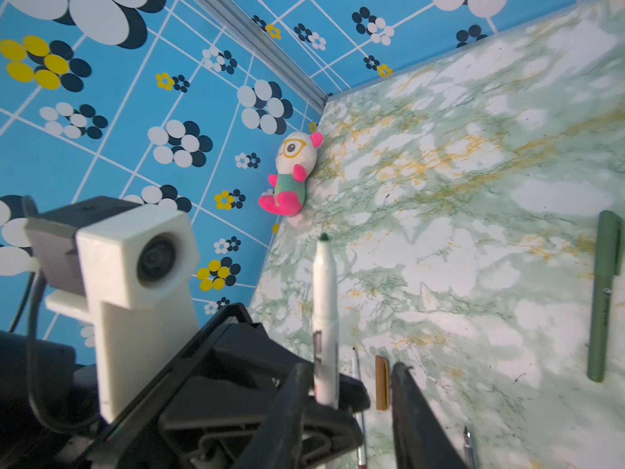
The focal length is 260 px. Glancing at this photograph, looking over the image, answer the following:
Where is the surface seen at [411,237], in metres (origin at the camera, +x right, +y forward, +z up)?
(0.148, 0.368, -0.003)

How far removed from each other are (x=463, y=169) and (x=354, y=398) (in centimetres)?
32.9

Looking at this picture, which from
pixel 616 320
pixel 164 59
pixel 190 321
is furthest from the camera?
pixel 164 59

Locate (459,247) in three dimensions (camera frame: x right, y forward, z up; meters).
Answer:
(0.187, 0.307, -0.015)

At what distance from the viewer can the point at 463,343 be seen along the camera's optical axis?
0.272 metres

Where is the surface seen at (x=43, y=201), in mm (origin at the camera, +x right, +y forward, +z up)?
(-459, 522, 54)

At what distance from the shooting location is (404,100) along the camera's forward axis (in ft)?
1.553

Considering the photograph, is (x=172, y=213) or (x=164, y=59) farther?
(x=164, y=59)

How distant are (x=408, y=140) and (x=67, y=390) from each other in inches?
18.29

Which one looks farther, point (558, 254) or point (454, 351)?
point (454, 351)

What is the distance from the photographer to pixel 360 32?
1.685ft

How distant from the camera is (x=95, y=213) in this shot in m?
0.113

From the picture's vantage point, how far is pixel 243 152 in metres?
0.689

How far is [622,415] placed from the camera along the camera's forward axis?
171 millimetres

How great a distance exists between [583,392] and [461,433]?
0.115 m

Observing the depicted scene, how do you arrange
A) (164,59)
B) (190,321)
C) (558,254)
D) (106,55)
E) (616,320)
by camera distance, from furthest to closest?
(164,59)
(106,55)
(558,254)
(616,320)
(190,321)

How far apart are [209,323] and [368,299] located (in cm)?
27.0

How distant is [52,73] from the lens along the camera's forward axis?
50.0cm

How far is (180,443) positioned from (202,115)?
2.095 feet

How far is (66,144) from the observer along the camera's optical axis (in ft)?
1.717

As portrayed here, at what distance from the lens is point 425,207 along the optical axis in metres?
0.363

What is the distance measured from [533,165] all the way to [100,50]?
72.5 centimetres

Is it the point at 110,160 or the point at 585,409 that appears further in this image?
the point at 110,160
